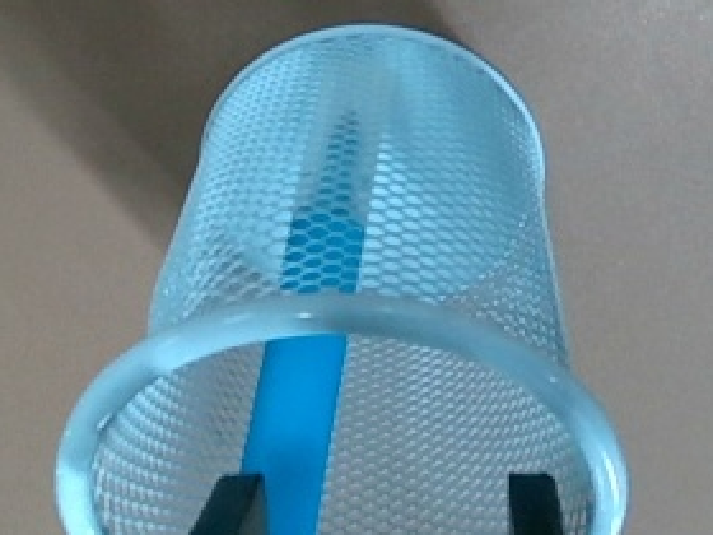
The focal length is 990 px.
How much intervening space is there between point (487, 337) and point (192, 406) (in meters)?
0.08

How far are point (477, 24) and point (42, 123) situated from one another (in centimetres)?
10.0

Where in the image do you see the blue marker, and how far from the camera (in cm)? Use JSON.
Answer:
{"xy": [294, 431], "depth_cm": 17.4}

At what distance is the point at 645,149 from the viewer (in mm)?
223

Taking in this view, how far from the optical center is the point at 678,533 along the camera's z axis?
0.32 metres

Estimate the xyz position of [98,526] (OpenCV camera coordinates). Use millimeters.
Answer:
(-41, 41, 167)

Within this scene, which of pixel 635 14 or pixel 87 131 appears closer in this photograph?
pixel 635 14

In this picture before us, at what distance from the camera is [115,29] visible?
0.689 ft

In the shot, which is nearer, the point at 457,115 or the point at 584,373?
the point at 457,115

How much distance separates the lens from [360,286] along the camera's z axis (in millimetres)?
138

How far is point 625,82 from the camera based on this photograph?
21.2 centimetres

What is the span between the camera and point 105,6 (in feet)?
0.68

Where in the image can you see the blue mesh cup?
[393, 243]

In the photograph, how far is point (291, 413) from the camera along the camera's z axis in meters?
0.17

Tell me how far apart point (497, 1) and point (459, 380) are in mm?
81

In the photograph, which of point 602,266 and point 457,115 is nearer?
point 457,115

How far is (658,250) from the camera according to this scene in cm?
24.3

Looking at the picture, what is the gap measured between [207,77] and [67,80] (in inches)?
1.21

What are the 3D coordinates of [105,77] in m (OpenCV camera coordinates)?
(-0.054, -0.042, 0.218)
